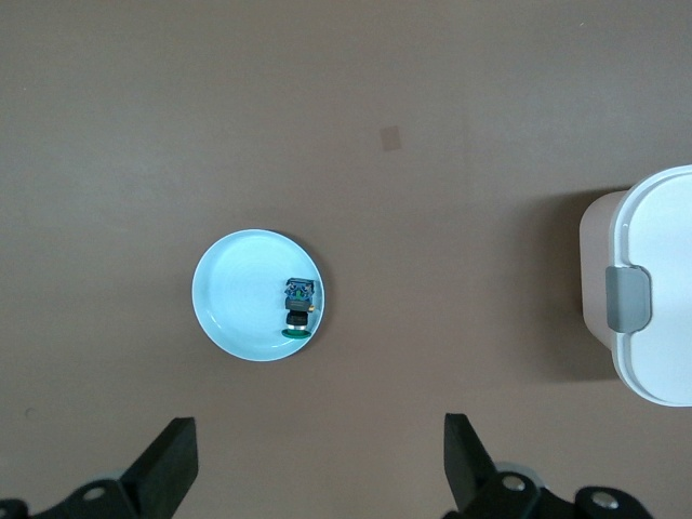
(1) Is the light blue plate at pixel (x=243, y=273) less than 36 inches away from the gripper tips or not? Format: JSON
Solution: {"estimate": true}
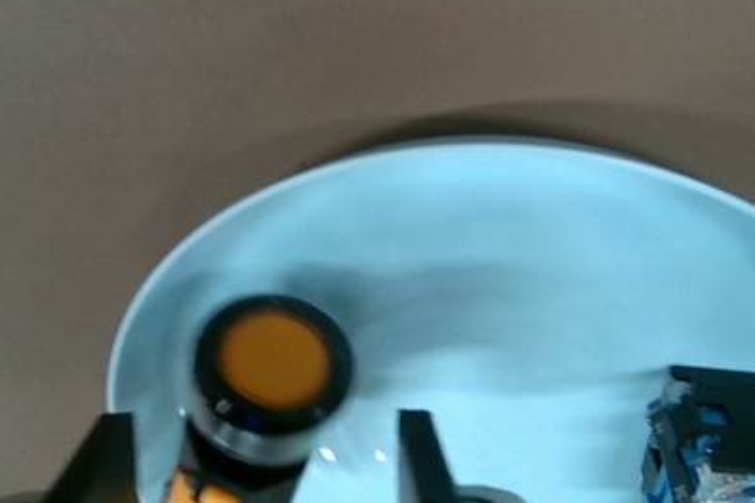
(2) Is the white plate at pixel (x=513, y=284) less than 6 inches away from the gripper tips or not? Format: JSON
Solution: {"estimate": true}
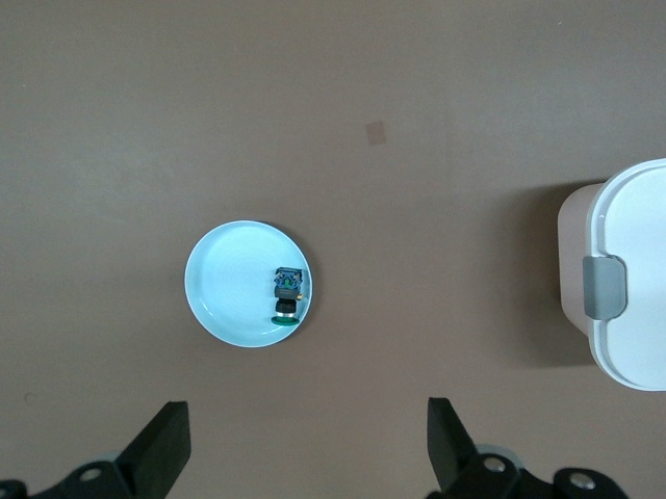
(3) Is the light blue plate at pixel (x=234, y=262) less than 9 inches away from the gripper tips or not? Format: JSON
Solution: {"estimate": false}
